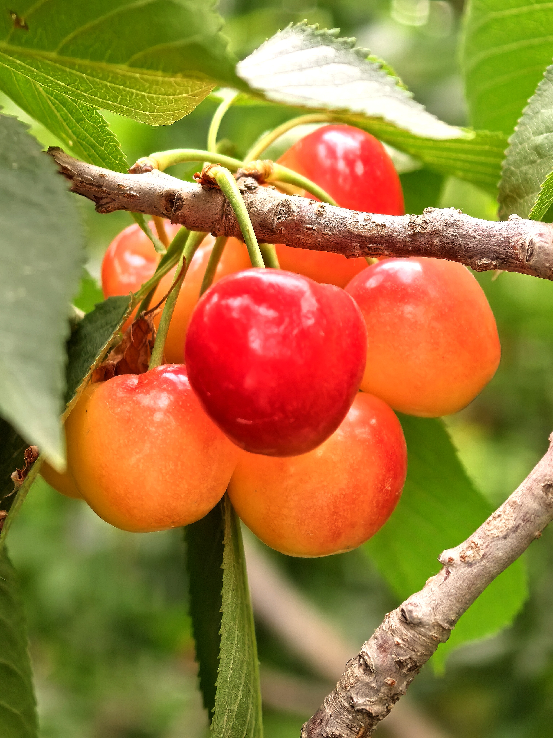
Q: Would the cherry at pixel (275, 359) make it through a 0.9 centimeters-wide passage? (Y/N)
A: N
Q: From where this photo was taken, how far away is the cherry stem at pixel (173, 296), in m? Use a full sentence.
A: The camera sees the cherry stem at pixel (173, 296) at a depth of 0.148 meters.
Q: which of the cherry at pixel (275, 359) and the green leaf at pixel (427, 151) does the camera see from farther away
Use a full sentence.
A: Of the cherry at pixel (275, 359) and the green leaf at pixel (427, 151), the more distant from the viewpoint is the green leaf.
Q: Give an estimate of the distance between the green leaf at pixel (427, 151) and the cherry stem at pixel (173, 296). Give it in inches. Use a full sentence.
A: A string stretched from the green leaf at pixel (427, 151) to the cherry stem at pixel (173, 296) would measure 2.2 inches.
